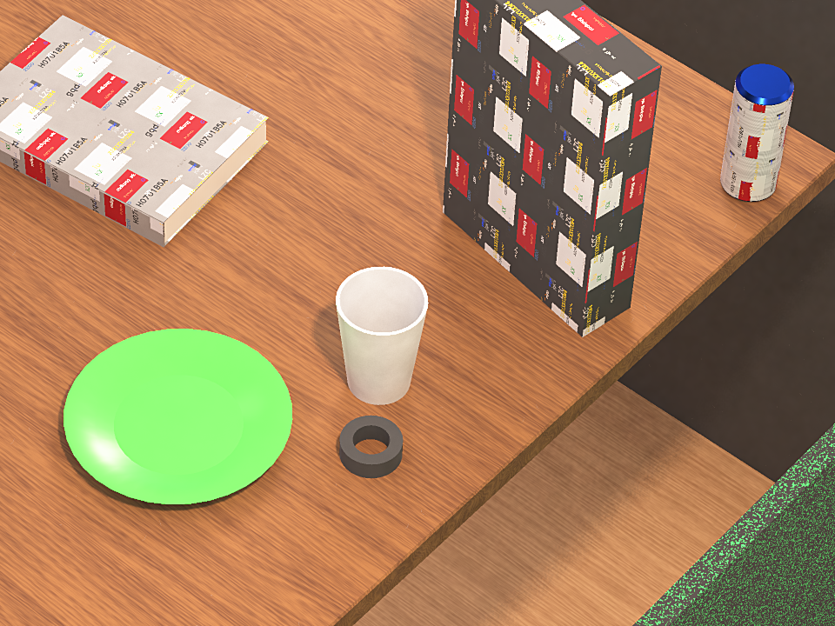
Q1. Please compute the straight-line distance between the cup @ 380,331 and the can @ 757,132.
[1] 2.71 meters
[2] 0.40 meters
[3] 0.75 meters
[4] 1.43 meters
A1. 2

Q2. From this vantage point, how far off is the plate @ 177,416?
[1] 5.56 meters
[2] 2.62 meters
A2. 2

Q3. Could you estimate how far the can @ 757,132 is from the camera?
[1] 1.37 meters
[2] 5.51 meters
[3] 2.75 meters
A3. 3

